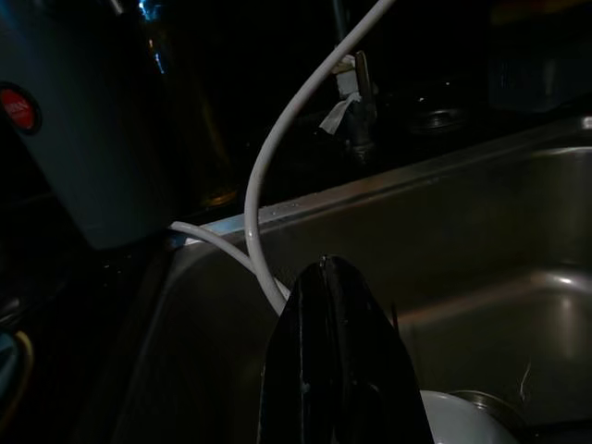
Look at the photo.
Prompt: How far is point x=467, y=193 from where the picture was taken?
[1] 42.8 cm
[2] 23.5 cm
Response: [1] 42.8 cm

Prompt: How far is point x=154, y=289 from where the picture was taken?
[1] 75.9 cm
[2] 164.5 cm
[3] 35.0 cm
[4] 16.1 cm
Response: [3] 35.0 cm

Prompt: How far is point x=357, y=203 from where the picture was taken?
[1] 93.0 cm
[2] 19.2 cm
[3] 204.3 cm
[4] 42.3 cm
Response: [4] 42.3 cm

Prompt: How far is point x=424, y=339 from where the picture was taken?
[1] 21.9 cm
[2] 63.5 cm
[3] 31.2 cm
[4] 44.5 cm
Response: [4] 44.5 cm

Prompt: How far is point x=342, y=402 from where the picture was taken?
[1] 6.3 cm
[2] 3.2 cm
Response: [1] 6.3 cm

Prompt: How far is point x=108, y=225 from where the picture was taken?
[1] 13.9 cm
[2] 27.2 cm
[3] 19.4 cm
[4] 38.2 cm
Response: [4] 38.2 cm

